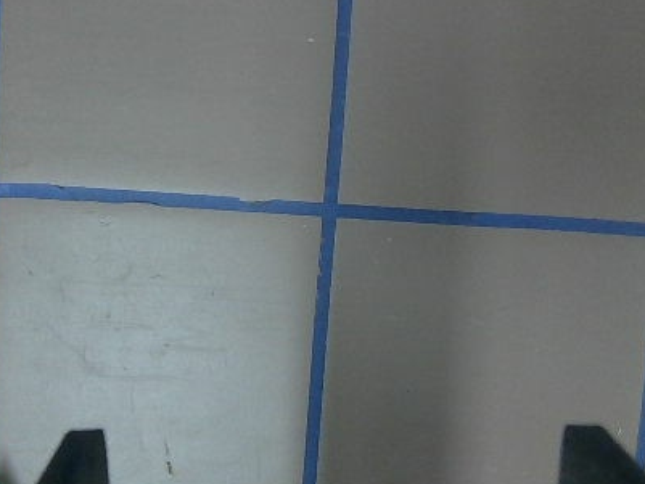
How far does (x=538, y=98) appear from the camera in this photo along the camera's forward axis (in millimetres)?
531

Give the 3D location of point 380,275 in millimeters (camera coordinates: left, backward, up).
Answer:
(-40, -533, -24)

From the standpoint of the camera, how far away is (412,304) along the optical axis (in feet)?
1.760

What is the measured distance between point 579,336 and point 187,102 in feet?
1.056

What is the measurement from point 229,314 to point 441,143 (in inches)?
7.48

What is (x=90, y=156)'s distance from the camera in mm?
515

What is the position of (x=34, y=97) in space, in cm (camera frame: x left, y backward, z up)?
(19.8, -51.0, 10.0)

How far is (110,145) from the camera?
515 millimetres

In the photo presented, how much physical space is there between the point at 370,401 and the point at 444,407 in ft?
0.175

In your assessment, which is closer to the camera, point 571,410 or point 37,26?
point 37,26

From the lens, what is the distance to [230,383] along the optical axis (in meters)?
0.533

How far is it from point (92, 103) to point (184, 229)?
10.6 centimetres

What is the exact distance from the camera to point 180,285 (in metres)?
0.525

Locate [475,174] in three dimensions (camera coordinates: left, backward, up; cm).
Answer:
(-10.6, -53.2, 4.7)

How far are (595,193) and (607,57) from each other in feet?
0.307

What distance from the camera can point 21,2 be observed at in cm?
50.5

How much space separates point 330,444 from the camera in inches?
21.27

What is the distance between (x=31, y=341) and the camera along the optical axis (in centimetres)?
52.2

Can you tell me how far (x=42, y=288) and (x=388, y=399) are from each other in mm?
258
